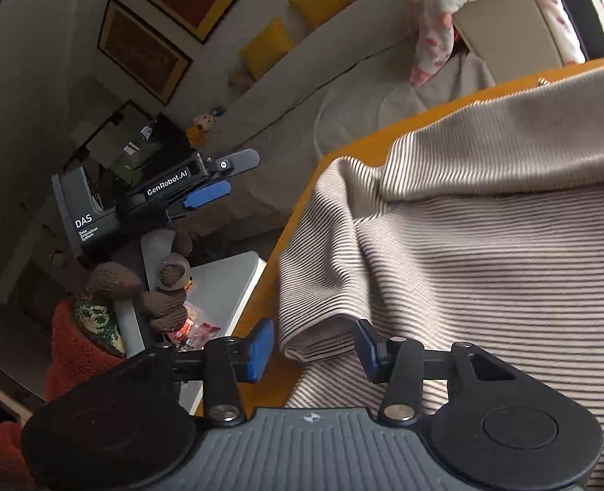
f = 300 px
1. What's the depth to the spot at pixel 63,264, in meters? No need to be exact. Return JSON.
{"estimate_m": 3.81}
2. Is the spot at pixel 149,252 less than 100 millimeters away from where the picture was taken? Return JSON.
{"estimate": false}
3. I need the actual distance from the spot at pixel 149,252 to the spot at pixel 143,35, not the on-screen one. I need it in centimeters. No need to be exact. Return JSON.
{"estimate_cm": 256}
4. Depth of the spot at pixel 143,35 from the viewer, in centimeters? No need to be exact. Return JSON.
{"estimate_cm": 171}
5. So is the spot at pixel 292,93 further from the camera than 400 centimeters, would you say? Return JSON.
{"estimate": false}
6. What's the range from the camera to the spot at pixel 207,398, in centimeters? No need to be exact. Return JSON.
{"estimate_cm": 6}
